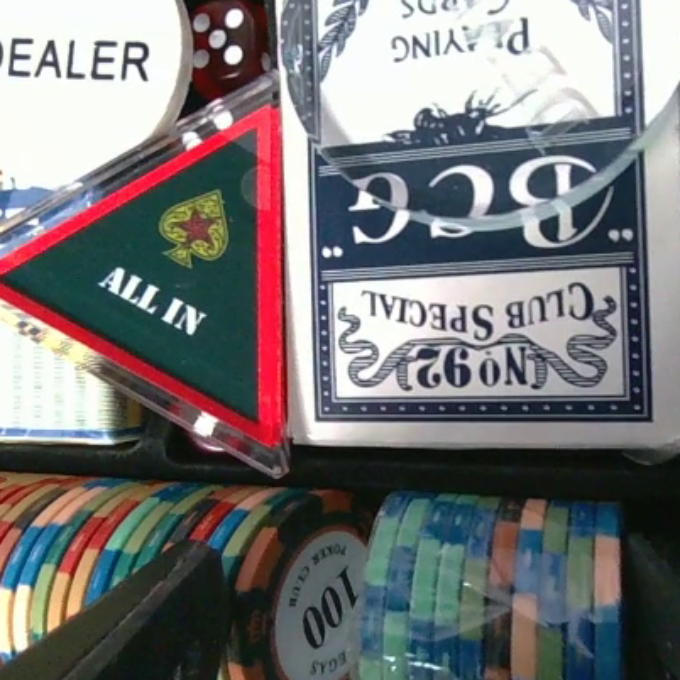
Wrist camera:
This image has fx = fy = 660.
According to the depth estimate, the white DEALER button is 11.6 cm from the camera.
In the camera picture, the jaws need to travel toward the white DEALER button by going up.
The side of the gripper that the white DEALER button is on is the left.
